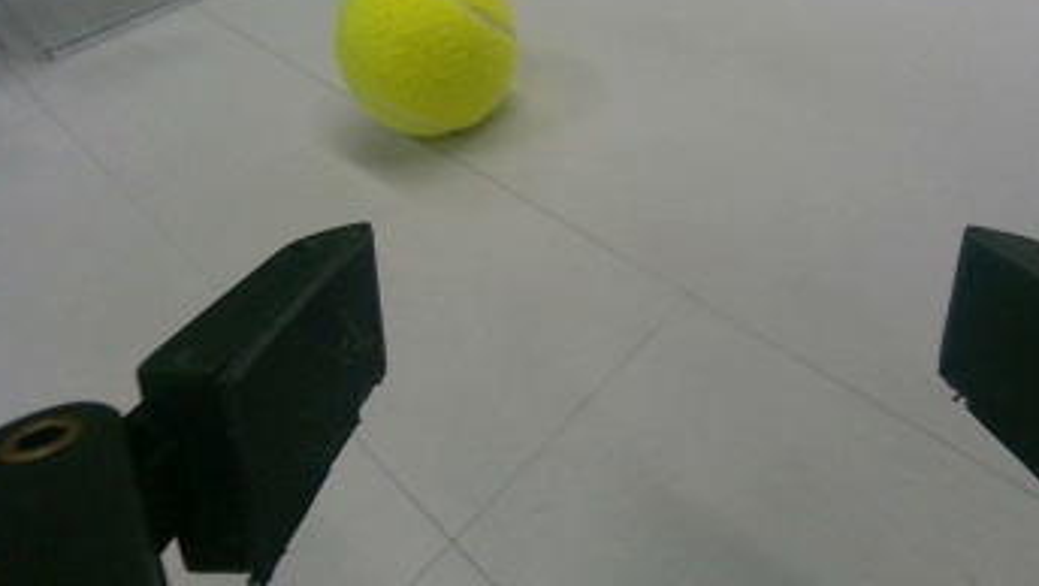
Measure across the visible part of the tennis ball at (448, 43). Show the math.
Actual span ≈ 6.3 cm
Edge pixels: (336, 43), (514, 43)
Apparent span = 514 − 336 = 178 px
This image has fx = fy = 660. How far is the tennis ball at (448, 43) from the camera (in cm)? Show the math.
Depth = focal length × actual span ÷ apparent span = 660 × 6.3 ÷ 178 = 23.4 cm
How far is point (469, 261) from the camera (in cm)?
21.7
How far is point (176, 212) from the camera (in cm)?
24.8
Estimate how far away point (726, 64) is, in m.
0.281
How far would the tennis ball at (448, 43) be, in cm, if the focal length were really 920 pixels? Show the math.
Depth = focal length × actual span ÷ apparent span = 920 × 6.3 ÷ 178 = 32.6 cm
